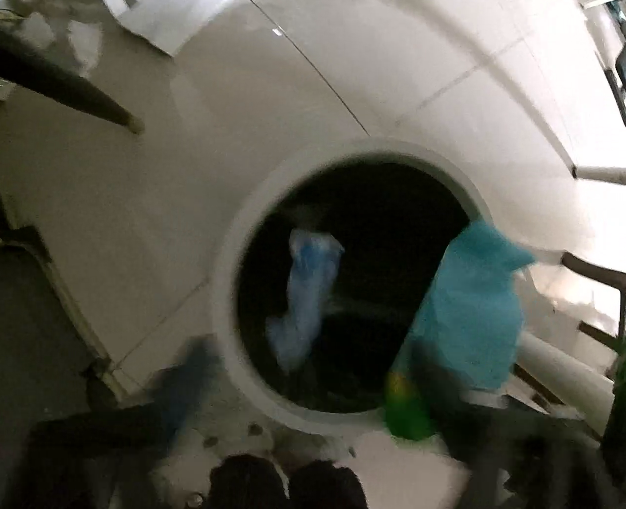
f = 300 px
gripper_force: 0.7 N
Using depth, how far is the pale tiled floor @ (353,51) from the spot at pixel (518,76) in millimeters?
417 millimetres

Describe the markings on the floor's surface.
The floor has thin, straight lines running across it, like the joints between tiles.

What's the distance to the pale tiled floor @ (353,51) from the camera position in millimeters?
411 millimetres

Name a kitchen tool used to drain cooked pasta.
A colander

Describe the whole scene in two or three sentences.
The camera looks down at a round container with a pale rim and a dark interior, standing on a light floor. A blue and white item is inside it, and a teal item with a green and yellow part is at its right edge. Dark, blurry shapes reach in from the bottom corners, and parts of what look like furniture legs show around the sides.

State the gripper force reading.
The gripper force reading is 0.7 N.

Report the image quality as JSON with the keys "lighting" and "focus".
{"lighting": "dim and uneven, brighter at the upper right", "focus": "blurry in places, especially near the bottom"}

